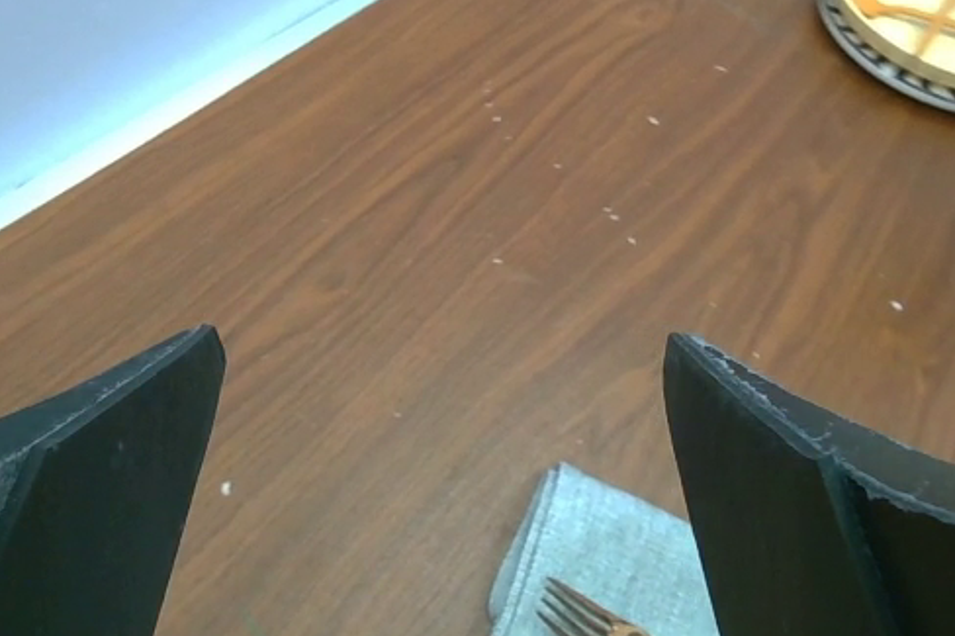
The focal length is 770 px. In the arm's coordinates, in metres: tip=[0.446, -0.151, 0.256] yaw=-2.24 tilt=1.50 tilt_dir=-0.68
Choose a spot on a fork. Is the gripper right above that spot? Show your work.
Fork: at (597, 635)
Going straight down, the gripper lands at: (425, 611)
Error right in the image ≈ 0.073 m
Error up in the image ≈ -0.012 m
Image right, in the arm's axes = (cos(yaw), sin(yaw)) = (cos(-2.24), sin(-2.24)) = (-0.620, -0.784)
Image up, in the arm's axes = (-sin(yaw), cos(yaw)) = (0.784, -0.620)
Move = error right * image right + error up * image up = 0.073 * (-0.620, -0.784) + (-0.012) * (0.784, -0.620) = (-0.055, -0.050) m
New position = tip + move = (0.446, -0.151) + (-0.055, -0.050) = (0.391, -0.201) m
Distance to move = sqrt((-0.055)^2 + (-0.050)^2) = 0.074 m
Lined up (within 0.02 m)? 0.074 >= 0.02, so no
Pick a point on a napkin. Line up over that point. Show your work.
Napkin: at (619, 550)
Going straight down, the gripper lands at: (425, 611)
Error right in the image ≈ 0.085 m
Error up in the image ≈ 0.021 m
Image right, in the arm's axes = (cos(yaw), sin(yaw)) = (cos(-2.24), sin(-2.24)) = (-0.620, -0.784)
Image up, in the arm's axes = (-sin(yaw), cos(yaw)) = (0.784, -0.620)
Move = error right * image right + error up * image up = 0.085 * (-0.620, -0.784) + 0.021 * (0.784, -0.620) = (-0.036, -0.080) m
New position = tip + move = (0.446, -0.151) + (-0.036, -0.080) = (0.410, -0.231) m
Distance to move = sqrt((-0.036)^2 + (-0.080)^2) = 0.088 m
Lined up to begin with (within 0.02 m)? 0.088 >= 0.02, so no
